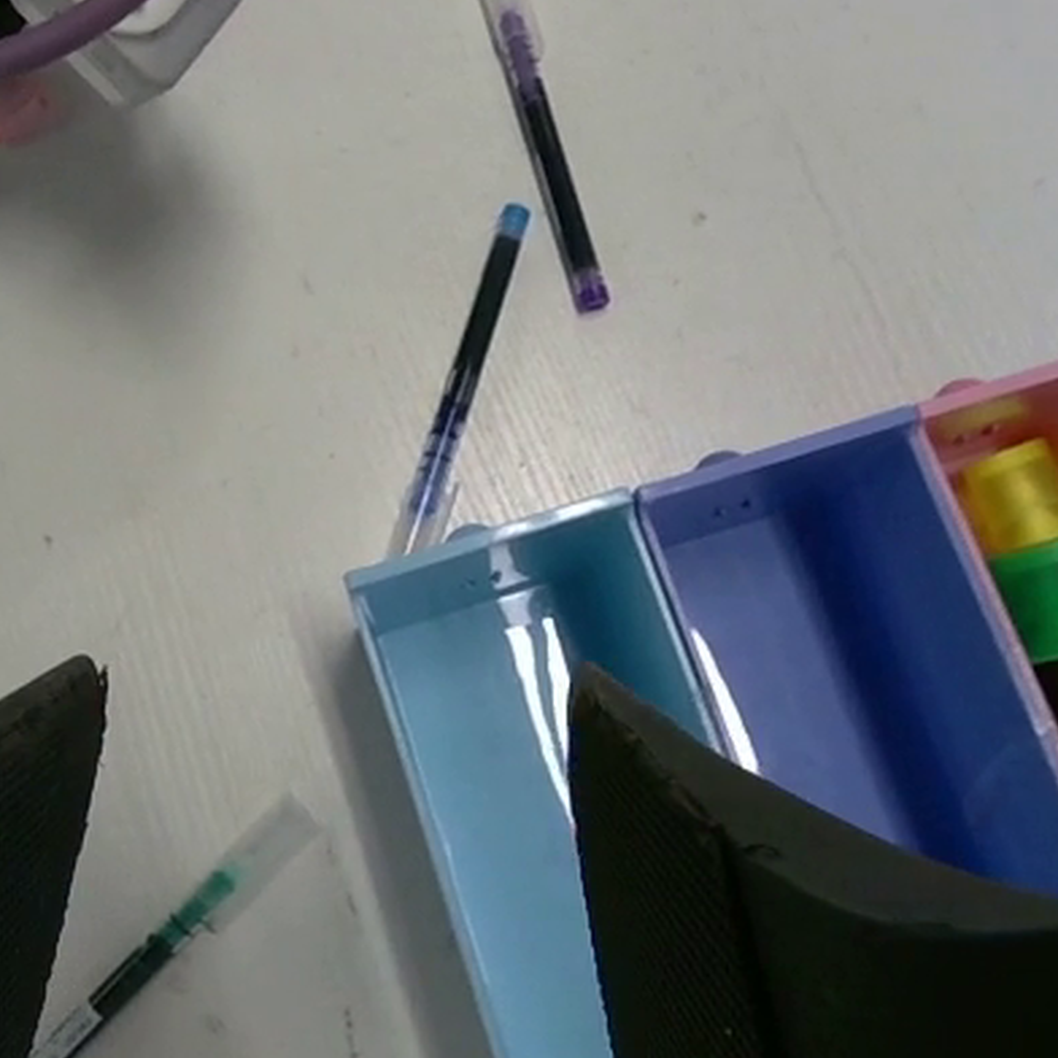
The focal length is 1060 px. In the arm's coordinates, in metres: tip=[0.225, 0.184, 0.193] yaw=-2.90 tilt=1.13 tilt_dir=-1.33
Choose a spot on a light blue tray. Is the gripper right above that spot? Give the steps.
Light blue tray: pixel (479, 627)
Where the gripper would land: (362, 762)
Error right in the picture ~ 0.036 m
Error up in the picture ~ 0.042 m
Picture right, in the arm's axes = (cos(yaw), sin(yaw)) = (cos(-2.90), sin(-2.90)) = (-0.971, -0.239)
Picture up, in the arm's axes = (-sin(yaw), cos(yaw)) = (0.239, -0.971)
Move = error right * picture right + error up * picture up = 0.036 * (-0.971, -0.239) + 0.042 * (0.239, -0.971) = (-0.025, -0.049) m
Target = tip + move = (0.225, 0.184) + (-0.025, -0.049) = (0.200, 0.135) m
Length of the move = sqrt((-0.025)**2 + (-0.049)**2) = 0.055 m
Lined up (within 0.02 m)? 0.055 >= 0.02, so no
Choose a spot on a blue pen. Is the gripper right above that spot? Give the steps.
Blue pen: pixel (425, 506)
Where the gripper would land: (362, 762)
Error right in the picture ~ 0.020 m
Error up in the picture ~ 0.081 m
Picture right, in the arm's axes = (cos(yaw), sin(yaw)) = (cos(-2.90), sin(-2.90)) = (-0.971, -0.239)
Picture up, in the arm's axes = (-sin(yaw), cos(yaw)) = (0.239, -0.971)
Move = error right * picture right + error up * picture up = 0.020 * (-0.971, -0.239) + 0.081 * (0.239, -0.971) = (0.000, -0.083) m
Target = tip + move = (0.225, 0.184) + (0.000, -0.083) = (0.225, 0.101) m
Length of the move = sqrt(0.000**2 + (-0.083)**2) = 0.083 m
Lined up (within 0.02 m)? 0.083 >= 0.02, so no
